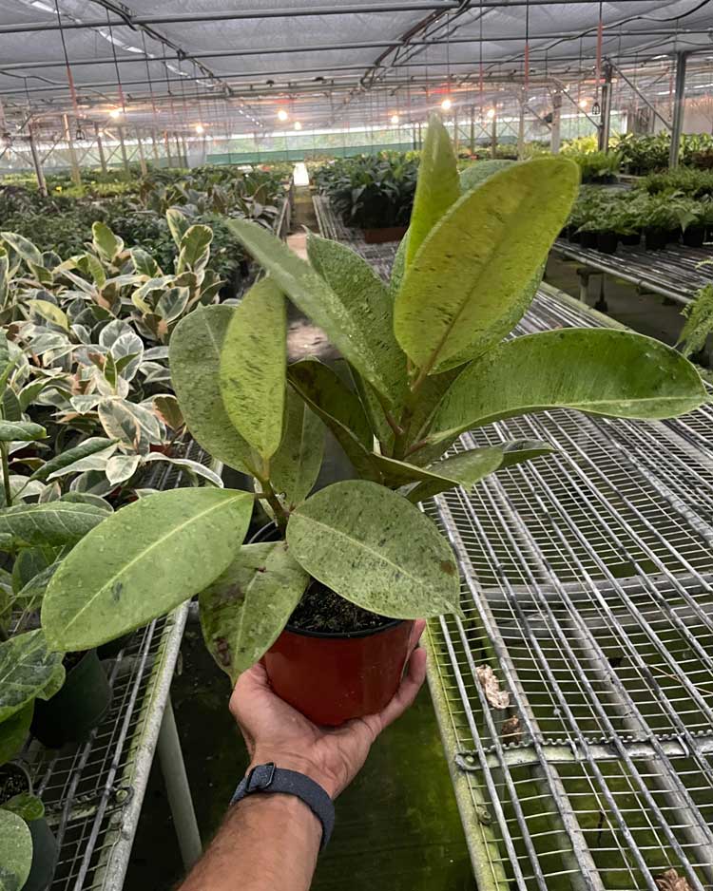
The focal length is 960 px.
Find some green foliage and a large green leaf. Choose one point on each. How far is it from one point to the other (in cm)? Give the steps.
Green foliage: pixel (143, 564), depth ≈ 71.7 cm
Large green leaf: pixel (482, 260), depth ≈ 73.0 cm
Difference across the image ≈ 34.4 cm
Depth difference = 73.0 - 71.7 = 1.3 cm
Total distance = sqrt(difference across the image^2 + depth difference^2) = sqrt(34.4^2 + 1.3^2) = 34.4 cm
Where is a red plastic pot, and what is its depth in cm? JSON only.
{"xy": [338, 670], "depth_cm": 94.3}
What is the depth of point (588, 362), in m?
0.796
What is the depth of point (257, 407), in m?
0.788
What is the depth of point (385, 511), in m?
0.784
